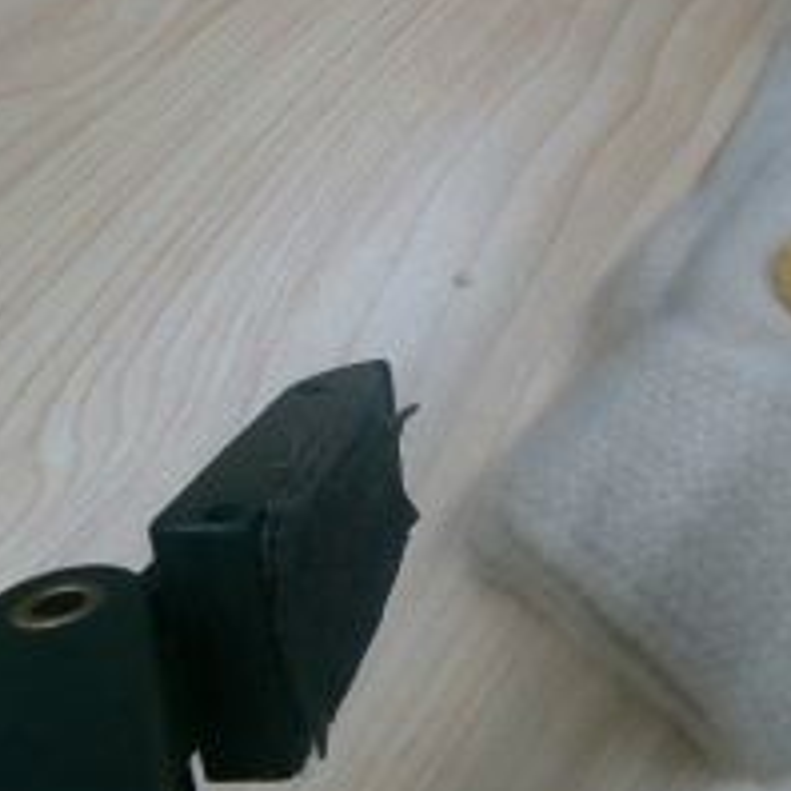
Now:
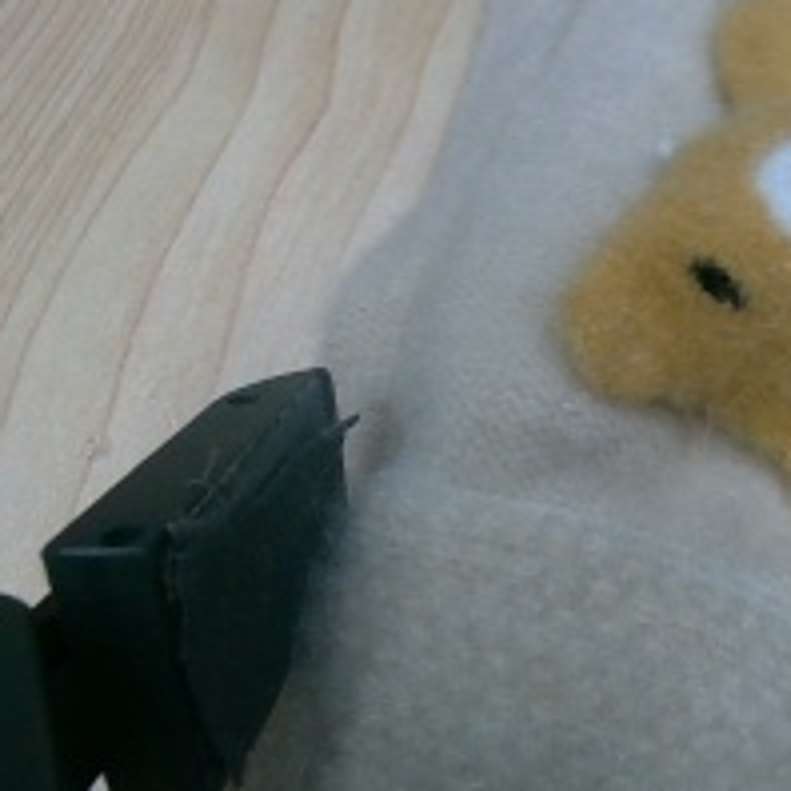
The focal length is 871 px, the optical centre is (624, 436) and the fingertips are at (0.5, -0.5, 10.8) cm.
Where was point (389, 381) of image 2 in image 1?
[674, 280]
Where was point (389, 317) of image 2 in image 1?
[683, 246]
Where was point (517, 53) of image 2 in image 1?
[783, 115]
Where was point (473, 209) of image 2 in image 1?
[741, 200]
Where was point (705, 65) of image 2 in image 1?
out of view
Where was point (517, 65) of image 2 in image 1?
[782, 123]
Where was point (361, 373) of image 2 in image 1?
[658, 274]
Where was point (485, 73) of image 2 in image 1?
[759, 121]
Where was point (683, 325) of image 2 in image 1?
out of view
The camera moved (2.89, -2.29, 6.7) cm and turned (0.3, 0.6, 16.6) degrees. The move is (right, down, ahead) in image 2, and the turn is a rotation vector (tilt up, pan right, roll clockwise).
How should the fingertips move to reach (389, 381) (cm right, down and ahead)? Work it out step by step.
Match in image 1: (674, 280)
Lens distortion: small
With the camera's turn undone = (674, 280) rotated by (-0.3, -0.6, -16.6) degrees = (619, 278)
Parallax in x = 619 - 389 = 230 px
Pixels from centre = 619 - 624 = -5 px
Depth = (focal length * move right - pixels from centre * move ahead) / parallax = (871 * 2.89 - (-5) * 6.7) / 230 = (2517.19 - (-33.5)) / 230 = 2550.69 / 230 = 11.1 cm
Right of the camera = (x - centre x) * depth / focal length = (389 - 624) * 11.1 / 871 = -3.0 cm
Down from the camera = (y - centre y) * depth / focal length = (381 - 436) * 11.1 / 871 = -0.7 cm
Offset = (right, down, depth) - fingertips = (-3.0, -0.7, 11.1) - (0.5, -0.5, 10.8) = (-3.5, -0.2, 0.3) cm
Between the fingers? maybe
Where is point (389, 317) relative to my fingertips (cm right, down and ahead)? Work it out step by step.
Match in image 1: (683, 246)
Lens distortion: small
With the camera's turn undone = (683, 246) rotated by (-0.3, -0.6, -16.6) degrees = (618, 243)
Parallax in x = 618 - 389 = 229 px
Pixels from centre = 618 - 624 = -6 px
Depth = (focal length * move right - pixels from centre * move ahead) / parallax = (871 * 2.89 - (-6) * 6.7) / 229 = (2517.19 - (-40.2)) / 229 = 2557.39 / 229 = 11.2 cm
Right of the camera = (x - centre x) * depth / focal length = (389 - 624) * 11.2 / 871 = -3.0 cm
Down from the camera = (y - centre y) * depth / focal length = (317 - 436) * 11.2 / 871 = -1.5 cm
Offset = (right, down, depth) - fingertips = (-3.0, -1.5, 11.2) - (0.5, -0.5, 10.8) = (-3.5, -1.0, 0.4) cm
Between the fingers? maybe
